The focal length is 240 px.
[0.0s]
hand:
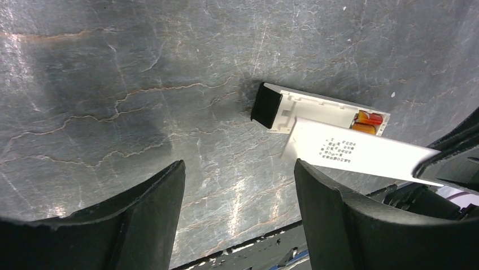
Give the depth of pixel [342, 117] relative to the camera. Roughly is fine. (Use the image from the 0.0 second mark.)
The depth of pixel [342, 117] is 0.19 meters.
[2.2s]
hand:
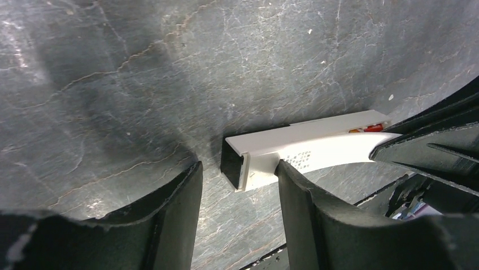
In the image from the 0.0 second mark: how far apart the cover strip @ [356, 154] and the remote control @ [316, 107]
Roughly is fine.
The Euclidean distance from the cover strip @ [356, 154] to the remote control @ [316, 107] measures 0.04 meters.
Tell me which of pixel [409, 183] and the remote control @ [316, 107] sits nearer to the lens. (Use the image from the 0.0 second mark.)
Comparing how far pixel [409, 183] and the remote control @ [316, 107] are from the camera, the nearer is the remote control @ [316, 107].
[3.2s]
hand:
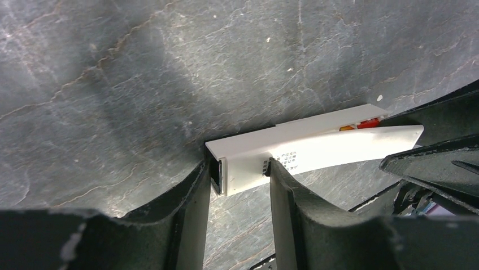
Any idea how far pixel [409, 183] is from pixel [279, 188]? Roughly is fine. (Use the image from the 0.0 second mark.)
The actual distance between pixel [409, 183] and pixel [279, 188] is close to 0.32 meters.
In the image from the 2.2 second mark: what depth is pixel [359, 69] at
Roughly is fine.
Pixel [359, 69] has a depth from the camera of 0.19 meters.
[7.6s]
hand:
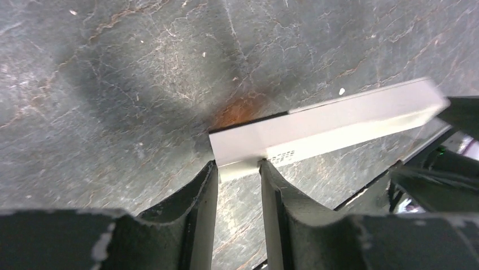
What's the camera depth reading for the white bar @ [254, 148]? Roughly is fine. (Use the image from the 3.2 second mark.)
From the lens, the white bar @ [254, 148] is about 0.14 meters away.
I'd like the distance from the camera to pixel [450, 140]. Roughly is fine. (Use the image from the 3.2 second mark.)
Pixel [450, 140] is at a depth of 0.14 meters.
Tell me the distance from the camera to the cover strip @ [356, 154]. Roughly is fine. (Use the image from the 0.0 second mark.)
The cover strip @ [356, 154] has a depth from the camera of 0.16 meters.
